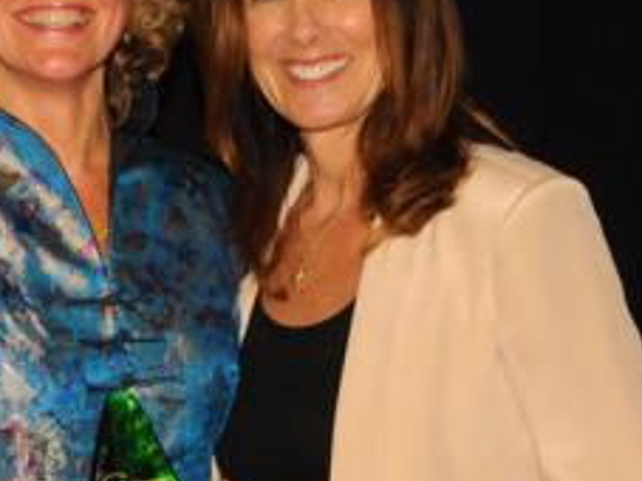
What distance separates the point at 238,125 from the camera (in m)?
2.28

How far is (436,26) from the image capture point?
6.77ft

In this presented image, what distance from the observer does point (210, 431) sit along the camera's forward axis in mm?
2009

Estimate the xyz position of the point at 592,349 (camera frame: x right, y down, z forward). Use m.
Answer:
(0.26, 0.10, 1.93)

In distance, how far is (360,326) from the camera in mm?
1957

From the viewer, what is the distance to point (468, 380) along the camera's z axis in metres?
1.94

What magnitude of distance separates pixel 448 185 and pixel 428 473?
11.4 inches

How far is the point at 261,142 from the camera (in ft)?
7.53

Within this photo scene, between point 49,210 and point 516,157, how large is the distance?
0.48m

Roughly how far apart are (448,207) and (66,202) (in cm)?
38

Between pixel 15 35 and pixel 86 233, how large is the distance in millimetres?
223

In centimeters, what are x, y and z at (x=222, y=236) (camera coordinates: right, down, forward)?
(-11, 0, 213)

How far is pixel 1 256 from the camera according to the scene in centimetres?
188

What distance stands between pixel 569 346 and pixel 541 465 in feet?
0.43

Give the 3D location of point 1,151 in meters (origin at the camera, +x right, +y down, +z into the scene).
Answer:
(-0.32, -0.09, 1.94)

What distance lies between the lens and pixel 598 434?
194 centimetres

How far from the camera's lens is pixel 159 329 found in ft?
6.43

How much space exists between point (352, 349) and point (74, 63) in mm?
407
